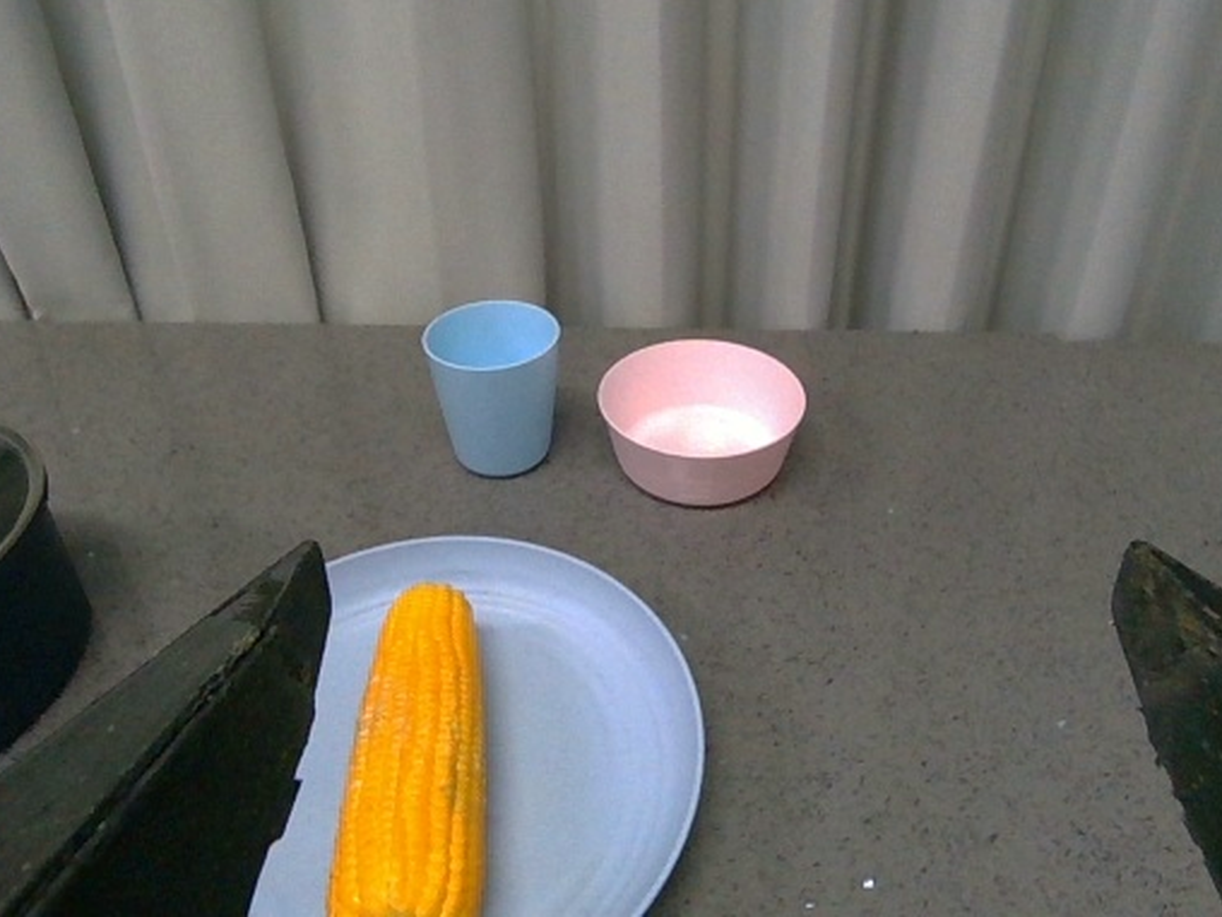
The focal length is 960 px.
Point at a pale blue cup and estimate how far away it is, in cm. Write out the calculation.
Pixel: (503, 412)
Endpoints: (490, 302), (490, 475)
Size in pixels = 475 − 302 = 173 px
Actual size ≈ 10.5 cm
Distance from the camera = focal length × actual size / size in pixels = 960 × 10.5 / 173 = 58.3 cm
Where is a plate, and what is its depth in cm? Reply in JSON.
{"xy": [592, 713], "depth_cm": 40.9}
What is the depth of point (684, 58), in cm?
62.7
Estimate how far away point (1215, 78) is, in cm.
62.4
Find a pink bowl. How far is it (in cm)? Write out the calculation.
Pixel: (701, 412)
Endpoints: (607, 422), (799, 422)
Size in pixels = 799 − 607 = 192 px
Actual size ≈ 11.4 cm
Distance from the camera = focal length × actual size / size in pixels = 960 × 11.4 / 192 = 57.0 cm
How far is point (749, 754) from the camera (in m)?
0.400
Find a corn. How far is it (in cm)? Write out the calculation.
Pixel: (412, 814)
Endpoints: (354, 750), (482, 750)
Size in pixels = 482 − 354 = 128 px
Actual size ≈ 4.7 cm
Distance from the camera = focal length × actual size / size in pixels = 960 × 4.7 / 128 = 35.2 cm
